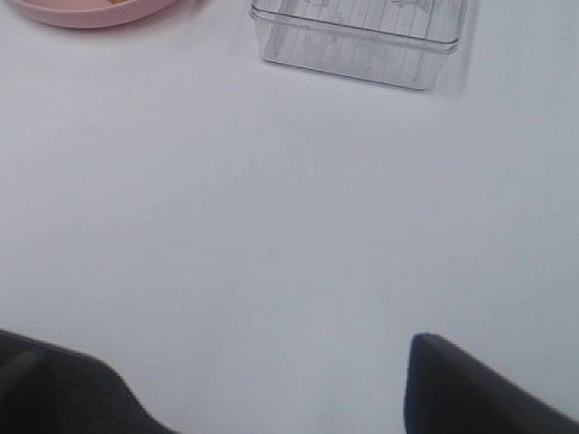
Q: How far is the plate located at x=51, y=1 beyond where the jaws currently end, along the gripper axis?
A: 0.391 metres.
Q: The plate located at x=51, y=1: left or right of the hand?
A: Left.
